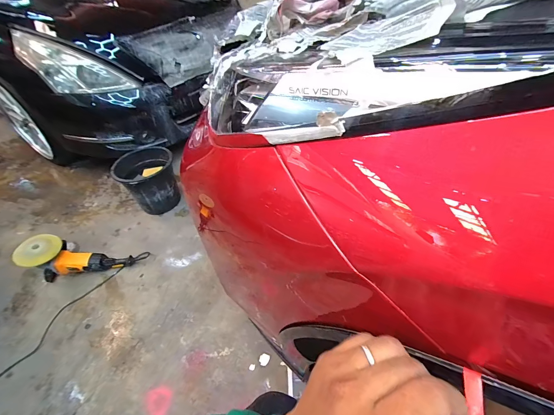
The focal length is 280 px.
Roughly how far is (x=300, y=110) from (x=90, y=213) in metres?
1.776

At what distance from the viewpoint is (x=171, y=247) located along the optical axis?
1359 mm

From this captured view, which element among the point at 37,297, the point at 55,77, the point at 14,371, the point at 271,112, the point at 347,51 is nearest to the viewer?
the point at 347,51

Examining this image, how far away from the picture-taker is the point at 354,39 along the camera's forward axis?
0.740 feet

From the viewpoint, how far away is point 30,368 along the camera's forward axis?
1.000 meters

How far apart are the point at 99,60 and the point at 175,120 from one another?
52.4 centimetres

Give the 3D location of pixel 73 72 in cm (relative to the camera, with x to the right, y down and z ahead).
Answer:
(-109.9, -72.6, 146.3)

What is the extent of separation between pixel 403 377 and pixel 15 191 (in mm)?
2720

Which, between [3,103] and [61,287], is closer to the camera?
[61,287]

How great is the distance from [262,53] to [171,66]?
5.224 feet

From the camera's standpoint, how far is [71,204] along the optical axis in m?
1.697

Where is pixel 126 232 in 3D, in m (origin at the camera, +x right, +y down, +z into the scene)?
(-0.832, 0.137, 1.497)

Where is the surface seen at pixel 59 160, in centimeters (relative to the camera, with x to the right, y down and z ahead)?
(-140.8, -30.3, 174.8)

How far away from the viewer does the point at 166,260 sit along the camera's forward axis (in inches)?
52.05

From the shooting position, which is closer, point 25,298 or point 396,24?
point 396,24

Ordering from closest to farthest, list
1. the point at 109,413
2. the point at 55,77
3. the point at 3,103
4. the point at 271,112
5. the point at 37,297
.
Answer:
1. the point at 271,112
2. the point at 109,413
3. the point at 37,297
4. the point at 55,77
5. the point at 3,103

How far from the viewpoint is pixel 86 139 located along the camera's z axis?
1613mm

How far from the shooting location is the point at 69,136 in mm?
1526

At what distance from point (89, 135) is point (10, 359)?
3.980 ft

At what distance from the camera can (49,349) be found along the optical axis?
103.9cm

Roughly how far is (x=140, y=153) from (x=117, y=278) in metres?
0.664

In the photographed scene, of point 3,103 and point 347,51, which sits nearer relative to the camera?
point 347,51

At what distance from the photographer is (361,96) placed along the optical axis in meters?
0.207
